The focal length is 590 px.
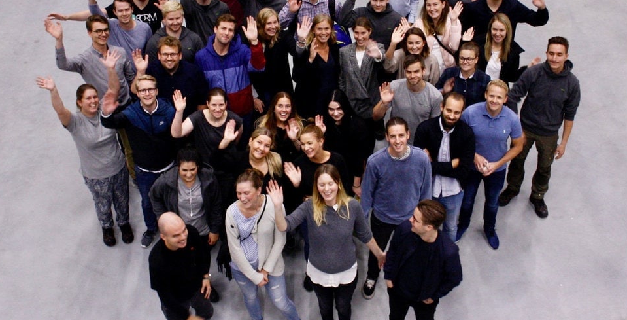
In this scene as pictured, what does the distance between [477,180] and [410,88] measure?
2.87 ft

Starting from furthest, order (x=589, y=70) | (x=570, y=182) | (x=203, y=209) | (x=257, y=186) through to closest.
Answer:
(x=589, y=70)
(x=570, y=182)
(x=203, y=209)
(x=257, y=186)

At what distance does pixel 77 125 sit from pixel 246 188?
1.62 m

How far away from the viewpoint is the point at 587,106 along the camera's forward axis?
598 centimetres

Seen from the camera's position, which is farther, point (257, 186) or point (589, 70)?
point (589, 70)

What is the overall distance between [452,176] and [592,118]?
252 centimetres

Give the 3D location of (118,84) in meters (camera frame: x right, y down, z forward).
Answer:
(-1.52, -0.59, 4.57)

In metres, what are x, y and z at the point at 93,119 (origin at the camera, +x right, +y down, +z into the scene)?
(-1.63, -0.30, 4.35)

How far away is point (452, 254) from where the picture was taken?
10.8 feet

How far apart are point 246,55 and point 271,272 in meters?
1.94

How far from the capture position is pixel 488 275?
4.51 m

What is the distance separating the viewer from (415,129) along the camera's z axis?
175 inches

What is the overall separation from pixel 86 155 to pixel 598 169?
4388 mm

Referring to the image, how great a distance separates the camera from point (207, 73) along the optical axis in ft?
15.8

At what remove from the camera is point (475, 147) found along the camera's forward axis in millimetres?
4267

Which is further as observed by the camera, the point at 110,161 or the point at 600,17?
the point at 600,17

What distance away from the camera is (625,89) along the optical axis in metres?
6.14

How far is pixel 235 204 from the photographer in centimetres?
360

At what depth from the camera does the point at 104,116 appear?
13.8 feet

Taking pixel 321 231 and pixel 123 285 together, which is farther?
pixel 123 285

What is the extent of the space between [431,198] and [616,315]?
153cm

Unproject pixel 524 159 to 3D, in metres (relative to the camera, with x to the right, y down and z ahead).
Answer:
(1.75, -0.01, 4.87)

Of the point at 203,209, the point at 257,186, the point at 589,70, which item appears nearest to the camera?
the point at 257,186
